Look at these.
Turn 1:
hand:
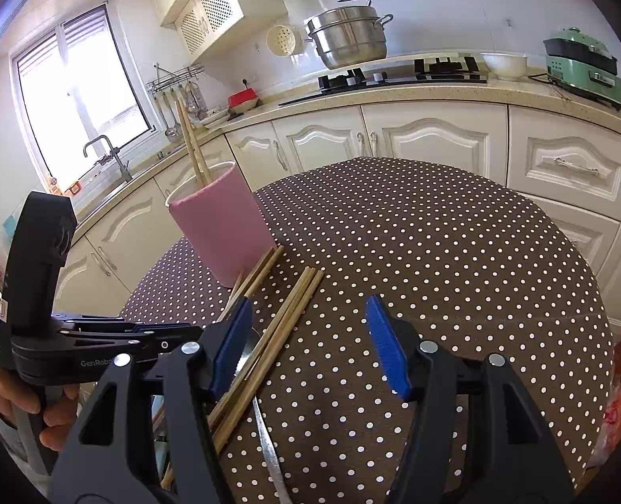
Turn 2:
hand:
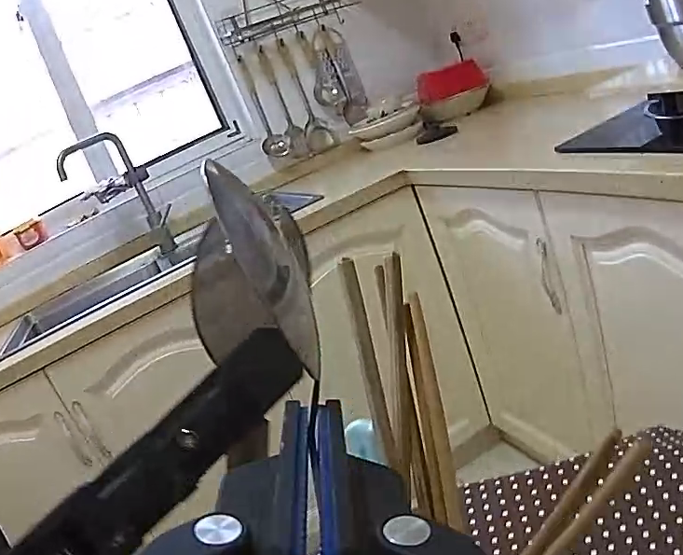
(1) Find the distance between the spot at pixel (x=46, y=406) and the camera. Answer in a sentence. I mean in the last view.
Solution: I'd say 105.1 centimetres.
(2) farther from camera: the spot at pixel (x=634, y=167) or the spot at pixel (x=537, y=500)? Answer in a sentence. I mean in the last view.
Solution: The spot at pixel (x=634, y=167) is the farther one.
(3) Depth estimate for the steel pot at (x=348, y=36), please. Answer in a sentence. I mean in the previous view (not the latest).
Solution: It's about 64.7 centimetres away.
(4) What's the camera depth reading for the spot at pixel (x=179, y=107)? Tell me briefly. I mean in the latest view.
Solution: 171.5 centimetres or so.
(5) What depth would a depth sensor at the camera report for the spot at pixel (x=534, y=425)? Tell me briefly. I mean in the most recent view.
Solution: 133.8 centimetres from the camera.
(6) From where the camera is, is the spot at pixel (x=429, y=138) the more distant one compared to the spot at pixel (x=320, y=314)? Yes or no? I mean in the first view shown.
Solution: Yes.
